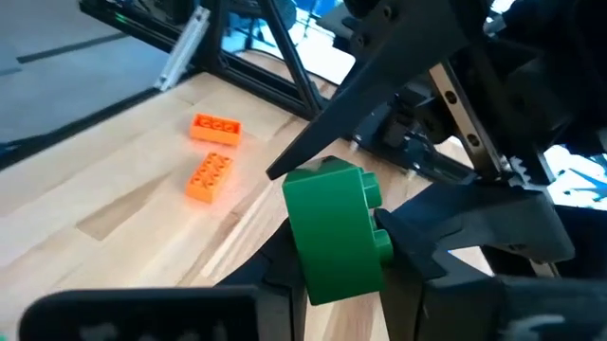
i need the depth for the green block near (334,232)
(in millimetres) 78 mm from the camera.
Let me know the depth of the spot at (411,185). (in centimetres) Roughly 50.0 cm from the viewpoint.
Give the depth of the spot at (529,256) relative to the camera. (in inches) That's 4.8 in.
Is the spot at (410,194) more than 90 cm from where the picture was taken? No
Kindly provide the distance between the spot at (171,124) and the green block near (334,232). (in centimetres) Somewhere around 41.5 cm.
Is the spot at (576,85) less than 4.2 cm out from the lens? No
